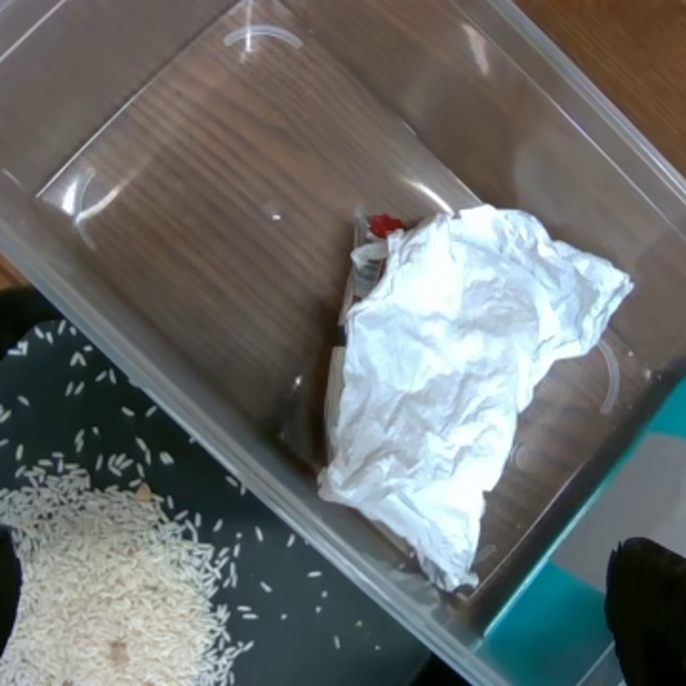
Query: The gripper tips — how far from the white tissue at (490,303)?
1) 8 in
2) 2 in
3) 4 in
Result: 1
